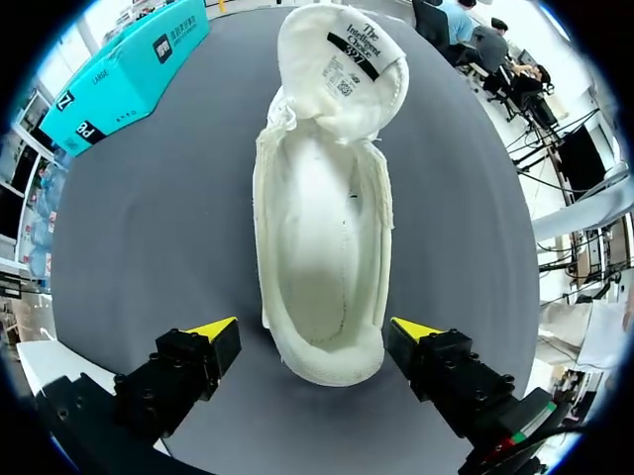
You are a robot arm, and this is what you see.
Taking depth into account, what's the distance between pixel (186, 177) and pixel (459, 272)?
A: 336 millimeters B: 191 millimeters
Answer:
A
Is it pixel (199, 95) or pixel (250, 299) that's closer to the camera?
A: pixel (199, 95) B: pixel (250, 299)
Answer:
B
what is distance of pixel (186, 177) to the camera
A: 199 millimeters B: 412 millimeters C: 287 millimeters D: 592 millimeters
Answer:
A
